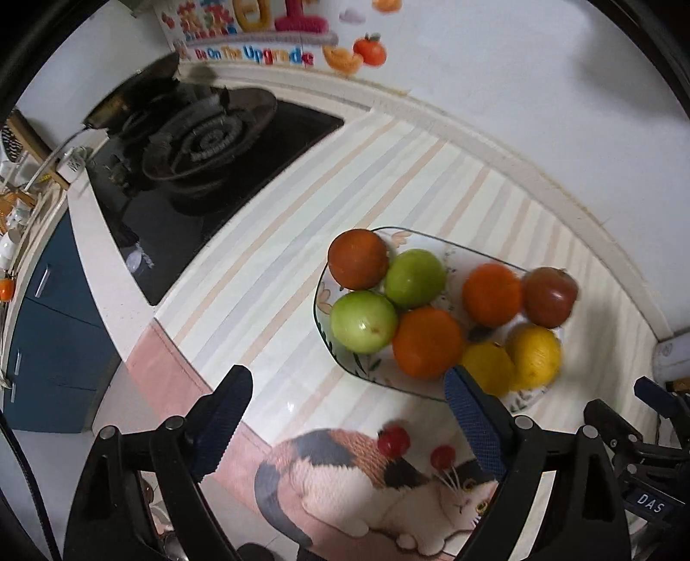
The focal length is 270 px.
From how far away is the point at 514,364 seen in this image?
20.3 centimetres

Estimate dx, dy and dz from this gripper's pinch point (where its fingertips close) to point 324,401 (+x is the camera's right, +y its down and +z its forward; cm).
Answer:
(-2.2, 7.3, 11.6)

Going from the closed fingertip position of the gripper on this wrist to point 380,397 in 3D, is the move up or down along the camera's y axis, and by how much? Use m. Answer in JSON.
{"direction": "down", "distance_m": 0.068}

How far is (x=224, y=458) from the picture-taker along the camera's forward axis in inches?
8.92

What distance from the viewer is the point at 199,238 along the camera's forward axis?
308 millimetres

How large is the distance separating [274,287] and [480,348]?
0.219m

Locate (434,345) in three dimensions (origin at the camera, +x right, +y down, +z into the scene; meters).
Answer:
(0.071, 0.043, 0.205)

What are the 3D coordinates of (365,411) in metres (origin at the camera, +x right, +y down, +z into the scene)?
(0.018, 0.116, 0.243)

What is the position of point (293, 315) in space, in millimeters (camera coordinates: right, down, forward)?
(-56, 23, 276)

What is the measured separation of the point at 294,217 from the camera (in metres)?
0.314

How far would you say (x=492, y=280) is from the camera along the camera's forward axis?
0.730 ft

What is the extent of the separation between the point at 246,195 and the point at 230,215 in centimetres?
3.5

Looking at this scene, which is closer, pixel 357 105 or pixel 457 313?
pixel 457 313

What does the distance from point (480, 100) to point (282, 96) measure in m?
0.375

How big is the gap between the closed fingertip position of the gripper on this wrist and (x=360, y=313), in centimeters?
7.9

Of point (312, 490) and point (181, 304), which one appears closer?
point (312, 490)

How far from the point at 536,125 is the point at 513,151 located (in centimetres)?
6.5

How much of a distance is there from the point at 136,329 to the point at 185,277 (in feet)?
0.352

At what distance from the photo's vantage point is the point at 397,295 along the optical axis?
0.756 ft

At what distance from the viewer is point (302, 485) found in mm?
218

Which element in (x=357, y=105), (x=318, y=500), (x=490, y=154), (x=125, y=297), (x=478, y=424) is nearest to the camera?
(x=478, y=424)

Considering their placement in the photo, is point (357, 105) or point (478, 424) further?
point (357, 105)

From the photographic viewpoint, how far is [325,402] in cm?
24.7

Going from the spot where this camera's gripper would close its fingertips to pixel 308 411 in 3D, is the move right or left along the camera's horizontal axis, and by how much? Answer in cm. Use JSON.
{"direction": "left", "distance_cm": 3.8}

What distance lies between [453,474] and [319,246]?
298 mm

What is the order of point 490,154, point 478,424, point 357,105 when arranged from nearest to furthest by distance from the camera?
point 478,424 < point 490,154 < point 357,105

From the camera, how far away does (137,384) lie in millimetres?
251
